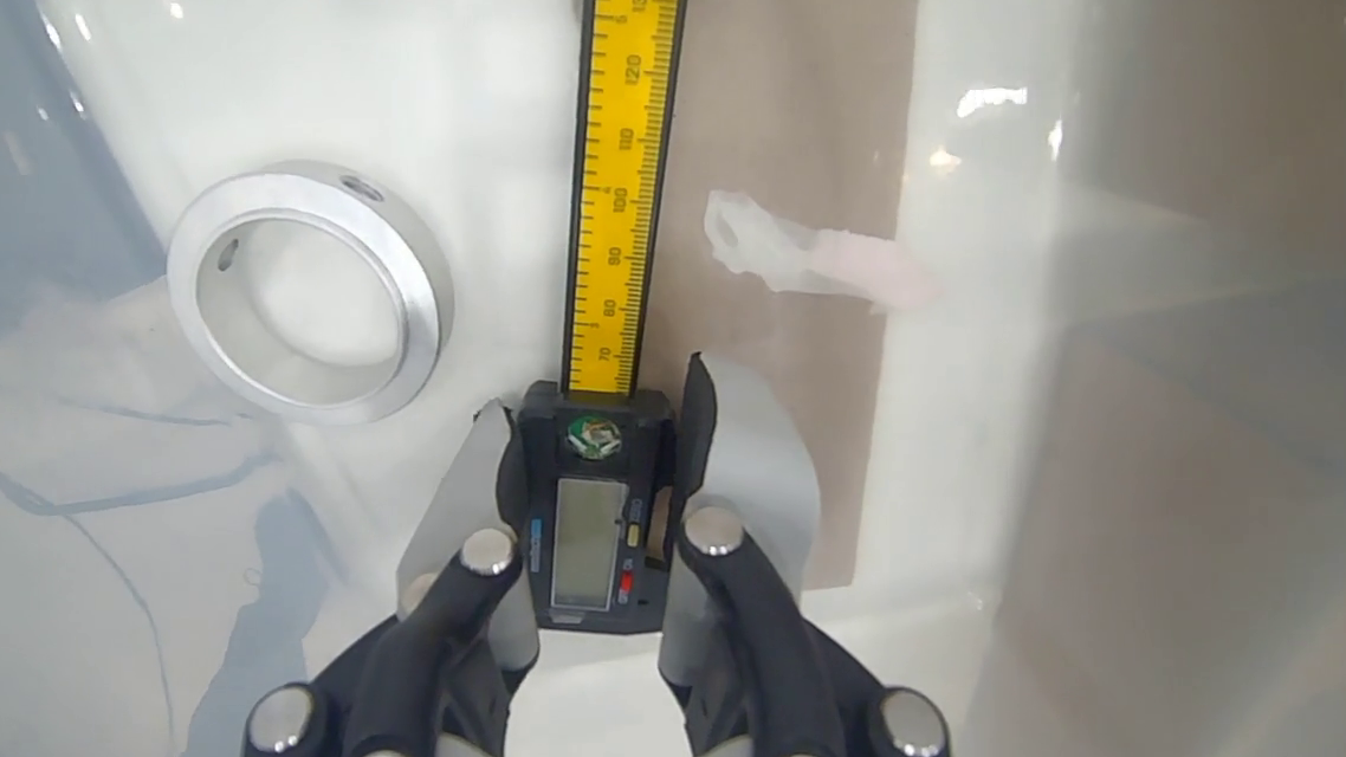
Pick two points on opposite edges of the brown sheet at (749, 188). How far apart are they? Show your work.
True size ≈ 4.2 cm
Edges: (668, 179), (897, 206)
Size in pixels = sqrt((897 - 668)^2 + (206 - 179)^2) = 231 px
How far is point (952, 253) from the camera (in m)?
0.106
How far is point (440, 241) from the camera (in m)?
0.103
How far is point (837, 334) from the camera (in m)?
0.114
